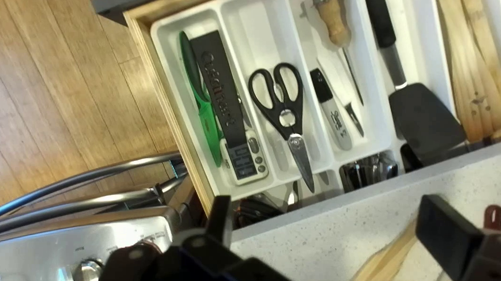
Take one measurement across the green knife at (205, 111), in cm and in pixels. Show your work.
True size ≈ 19.6 cm
Edges: (180, 32), (221, 159)
Size in pixels = √((221 − 180)² + (159 − 32)²) = 133 px
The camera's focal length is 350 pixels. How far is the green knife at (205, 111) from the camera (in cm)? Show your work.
Distance from the camera = focal length × true size ÷ size in pixels = 350 × 19.6 ÷ 133 = 51.6 cm
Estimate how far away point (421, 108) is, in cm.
52.7
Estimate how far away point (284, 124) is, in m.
0.52
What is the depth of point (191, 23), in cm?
50.7
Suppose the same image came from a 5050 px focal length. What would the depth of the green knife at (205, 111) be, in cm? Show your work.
Distance from the camera = focal length × true size ÷ size in pixels = 5050 × 19.6 ÷ 133 = 744.2 cm
